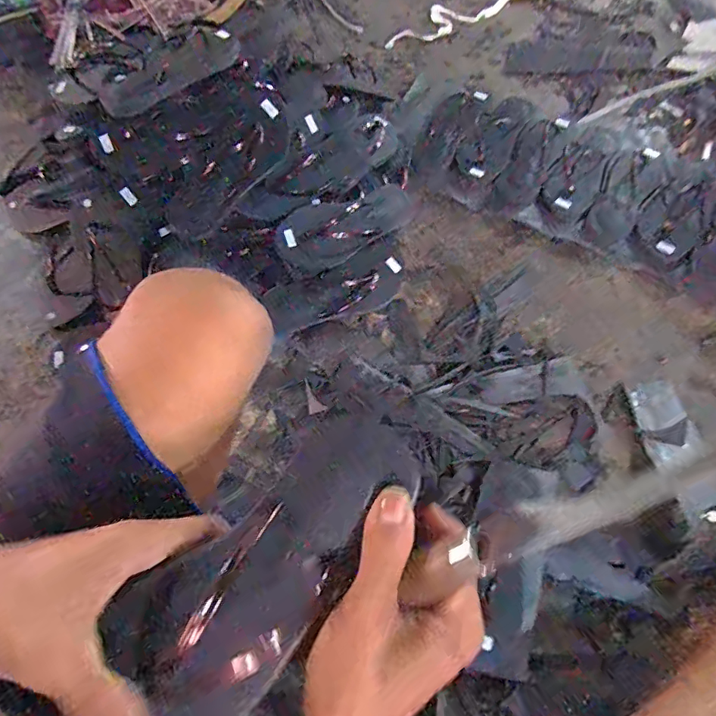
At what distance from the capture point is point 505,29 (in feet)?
3.521

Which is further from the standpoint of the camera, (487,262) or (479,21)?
(479,21)

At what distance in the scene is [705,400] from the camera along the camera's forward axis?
67.9cm

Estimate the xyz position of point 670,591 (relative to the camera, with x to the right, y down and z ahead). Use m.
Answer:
(0.352, 0.263, 0.561)

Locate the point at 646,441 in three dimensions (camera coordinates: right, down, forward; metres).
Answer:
(0.375, 0.109, 0.647)

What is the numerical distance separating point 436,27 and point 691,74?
517mm

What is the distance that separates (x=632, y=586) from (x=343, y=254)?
0.567 m

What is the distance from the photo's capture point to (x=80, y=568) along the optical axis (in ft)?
0.855

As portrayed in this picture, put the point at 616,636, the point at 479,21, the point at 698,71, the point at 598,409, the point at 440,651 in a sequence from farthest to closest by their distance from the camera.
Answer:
the point at 479,21 > the point at 698,71 > the point at 598,409 > the point at 616,636 > the point at 440,651

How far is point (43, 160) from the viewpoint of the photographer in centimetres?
82.2

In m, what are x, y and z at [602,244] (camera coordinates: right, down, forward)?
(0.385, -0.178, 0.786)

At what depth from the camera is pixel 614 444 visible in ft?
2.135

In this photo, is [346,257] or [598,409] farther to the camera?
[346,257]

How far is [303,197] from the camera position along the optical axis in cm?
73.5

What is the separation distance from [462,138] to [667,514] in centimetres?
68.7

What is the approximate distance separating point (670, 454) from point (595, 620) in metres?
0.242

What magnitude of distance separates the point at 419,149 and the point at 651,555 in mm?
710

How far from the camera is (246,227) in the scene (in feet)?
2.340

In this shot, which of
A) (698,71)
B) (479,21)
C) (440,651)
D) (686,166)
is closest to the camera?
(440,651)

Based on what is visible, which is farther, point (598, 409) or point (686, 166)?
point (686, 166)

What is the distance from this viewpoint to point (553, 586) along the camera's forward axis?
591mm

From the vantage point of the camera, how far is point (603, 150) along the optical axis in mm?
878

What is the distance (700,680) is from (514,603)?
182mm
